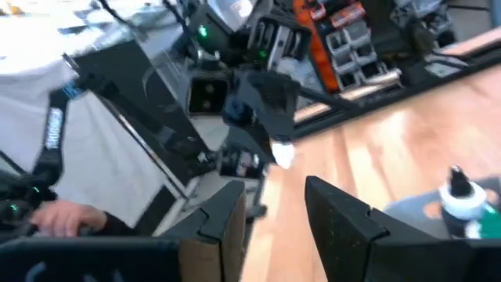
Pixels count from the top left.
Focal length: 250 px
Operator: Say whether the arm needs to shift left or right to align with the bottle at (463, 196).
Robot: right
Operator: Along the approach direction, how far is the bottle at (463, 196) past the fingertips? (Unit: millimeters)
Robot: around 71 mm
